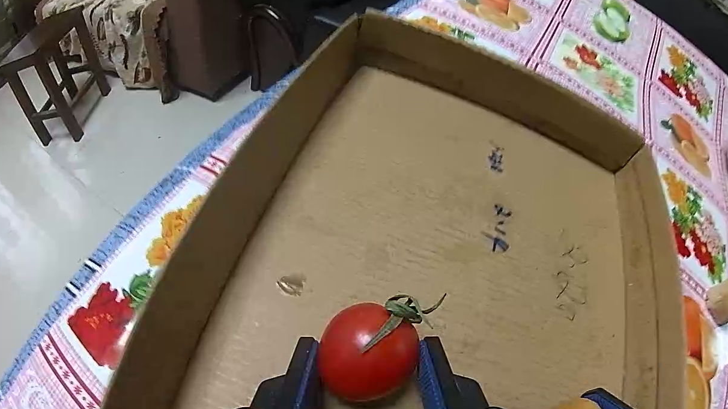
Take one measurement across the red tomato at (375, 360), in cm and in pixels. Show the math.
Actual size ≈ 3.0 cm
Edge pixels: (325, 329), (406, 379)
Apparent size = √((406 - 325)² + (379 - 329)²) = 95 px
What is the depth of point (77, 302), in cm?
12.8
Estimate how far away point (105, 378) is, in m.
0.115
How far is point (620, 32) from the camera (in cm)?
29.8
